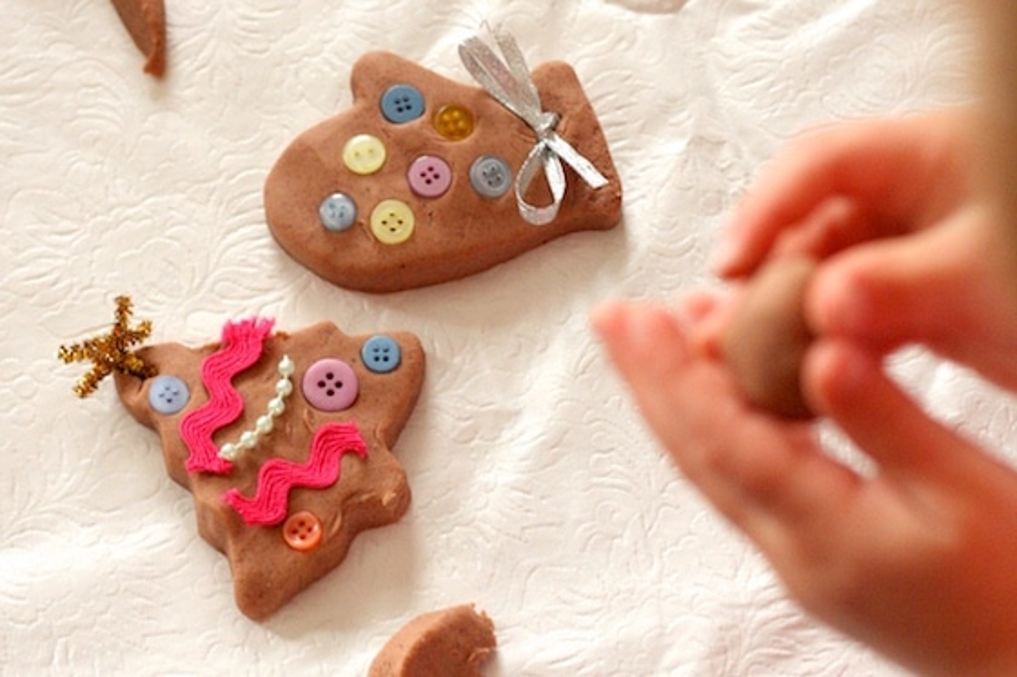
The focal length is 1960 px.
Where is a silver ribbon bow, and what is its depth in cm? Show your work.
Location: (533, 115)
Endpoints: (491, 31), (563, 196)
Size in pixels = √((563 - 491)² + (196 - 31)²) = 180 px
True size ≈ 5.3 cm
Depth = focal length × true size / size in pixels = 1960 × 5.3 / 180 = 57.7 cm
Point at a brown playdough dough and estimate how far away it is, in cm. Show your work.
Location: (451, 213)
Endpoints: (266, 209), (607, 151)
Size in pixels = √((607 - 266)² + (209 - 151)²) = 346 px
True size ≈ 10.1 cm
Depth = focal length × true size / size in pixels = 1960 × 10.1 / 346 = 57.2 cm
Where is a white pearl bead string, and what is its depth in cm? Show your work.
Location: (264, 418)
Endpoints: (233, 460), (295, 365)
Size in pixels = √((295 - 233)² + (460 - 365)²) = 113 px
True size ≈ 3.1 cm
Depth = focal length × true size / size in pixels = 1960 × 3.1 / 113 = 53.8 cm
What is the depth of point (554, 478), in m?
0.549
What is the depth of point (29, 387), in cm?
55.6
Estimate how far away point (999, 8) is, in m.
0.301
